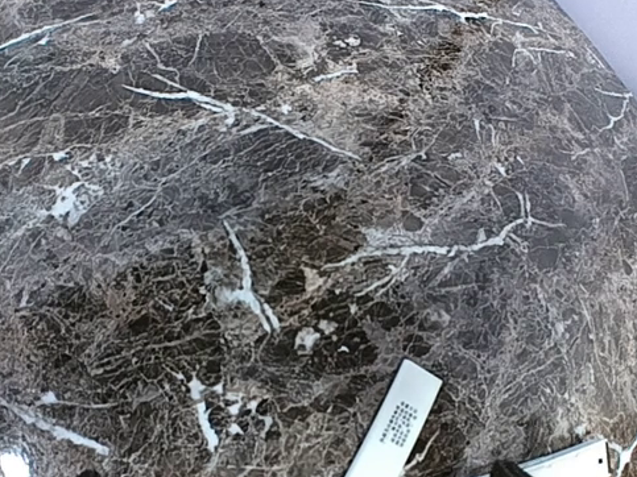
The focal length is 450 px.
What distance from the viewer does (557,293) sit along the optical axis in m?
0.323

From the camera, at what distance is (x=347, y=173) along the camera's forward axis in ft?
0.995

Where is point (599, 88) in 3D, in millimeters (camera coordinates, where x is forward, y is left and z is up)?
(496, -369, 198)

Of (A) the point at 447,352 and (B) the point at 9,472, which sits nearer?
(B) the point at 9,472

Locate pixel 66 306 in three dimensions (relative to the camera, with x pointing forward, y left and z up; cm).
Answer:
(21.4, 13.4, -3.5)

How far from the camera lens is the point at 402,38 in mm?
388

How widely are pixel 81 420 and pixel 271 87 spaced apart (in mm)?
250

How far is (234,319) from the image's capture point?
9.45 inches

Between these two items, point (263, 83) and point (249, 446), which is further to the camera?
point (263, 83)

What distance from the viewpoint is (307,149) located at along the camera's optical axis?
0.301 meters

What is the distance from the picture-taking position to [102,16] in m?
0.299

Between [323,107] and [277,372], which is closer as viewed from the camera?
[277,372]

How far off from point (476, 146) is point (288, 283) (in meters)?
0.206

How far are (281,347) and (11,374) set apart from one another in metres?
0.149

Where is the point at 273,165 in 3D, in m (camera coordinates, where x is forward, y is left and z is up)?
(0.288, 0.029, 0.047)

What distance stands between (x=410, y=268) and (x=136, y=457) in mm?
199

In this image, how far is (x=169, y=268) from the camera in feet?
0.789

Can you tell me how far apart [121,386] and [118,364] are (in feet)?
0.039

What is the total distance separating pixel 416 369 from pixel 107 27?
32.7cm

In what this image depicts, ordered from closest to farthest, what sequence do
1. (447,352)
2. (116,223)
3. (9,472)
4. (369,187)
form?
(9,472)
(116,223)
(447,352)
(369,187)

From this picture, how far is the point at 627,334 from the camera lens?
336mm

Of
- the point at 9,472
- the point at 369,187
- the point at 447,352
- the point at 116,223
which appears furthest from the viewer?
the point at 369,187

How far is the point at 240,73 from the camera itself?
1.023 ft
